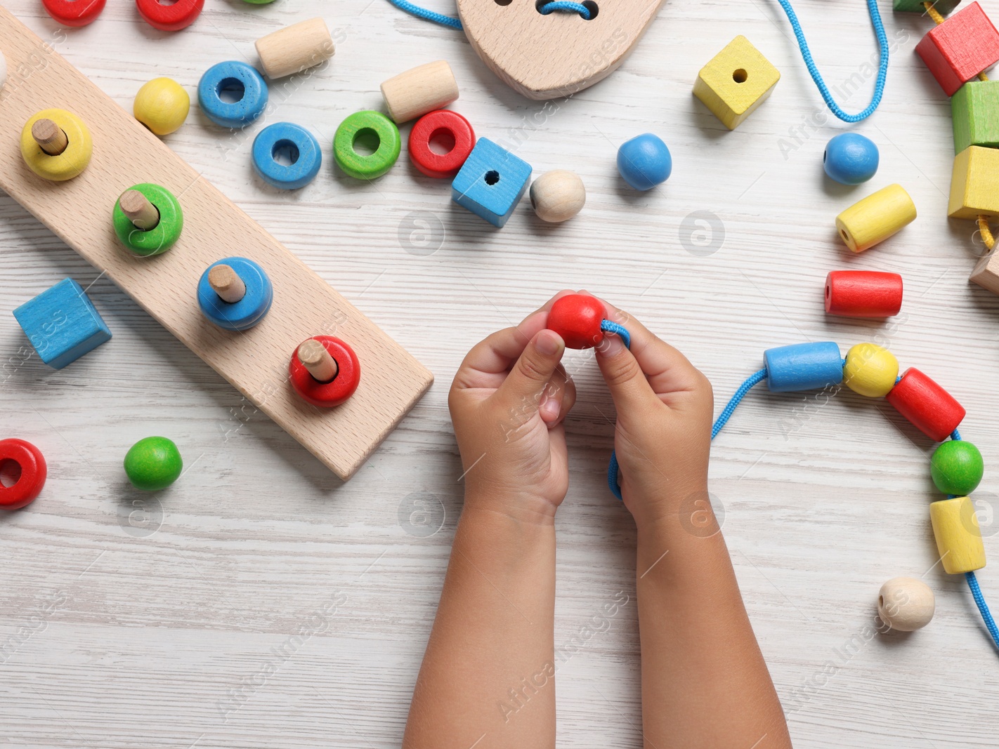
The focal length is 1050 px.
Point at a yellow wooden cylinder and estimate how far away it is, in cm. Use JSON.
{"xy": [876, 218], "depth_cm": 42.1}
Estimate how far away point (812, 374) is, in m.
0.417
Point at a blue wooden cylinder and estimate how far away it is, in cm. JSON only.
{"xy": [804, 366], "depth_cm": 41.6}
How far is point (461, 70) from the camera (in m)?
0.437
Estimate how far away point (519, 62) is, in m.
0.423
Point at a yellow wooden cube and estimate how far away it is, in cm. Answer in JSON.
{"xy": [735, 82], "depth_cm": 42.5}
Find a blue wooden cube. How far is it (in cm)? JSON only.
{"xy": [62, 323], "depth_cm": 41.3}
